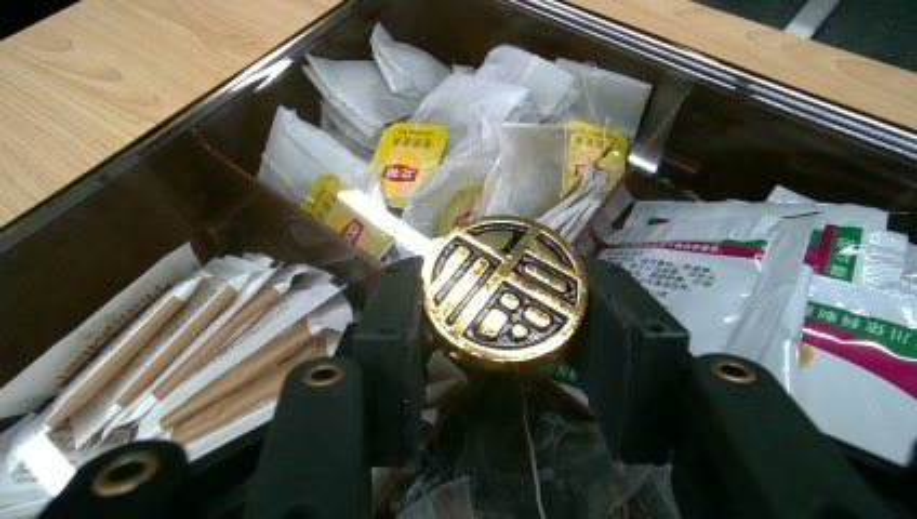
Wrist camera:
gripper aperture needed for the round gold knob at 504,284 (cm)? 3.1
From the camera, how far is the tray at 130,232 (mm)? 152
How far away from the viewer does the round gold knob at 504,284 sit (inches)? 3.5
